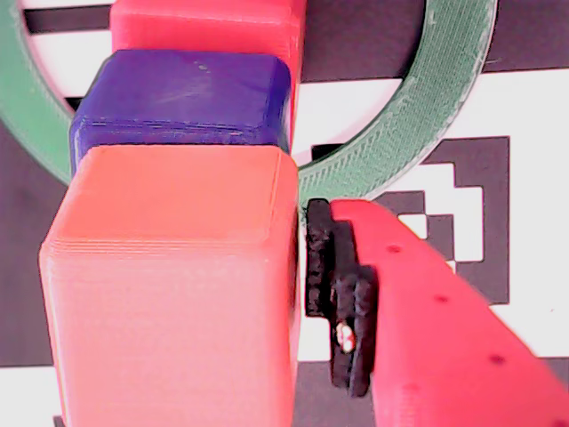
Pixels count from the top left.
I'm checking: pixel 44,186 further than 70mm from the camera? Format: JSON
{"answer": true}
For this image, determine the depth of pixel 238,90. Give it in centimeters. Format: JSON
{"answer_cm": 7.6}
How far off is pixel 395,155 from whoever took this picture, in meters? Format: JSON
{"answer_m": 0.108}
